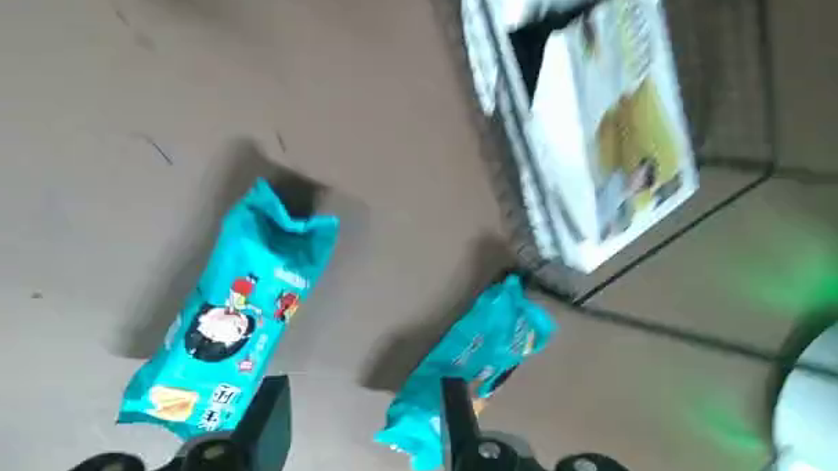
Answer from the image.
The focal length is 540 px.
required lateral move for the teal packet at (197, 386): Left.
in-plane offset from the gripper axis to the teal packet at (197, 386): 82 millimeters left, 34 millimeters down.
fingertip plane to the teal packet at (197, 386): 81 millimeters.
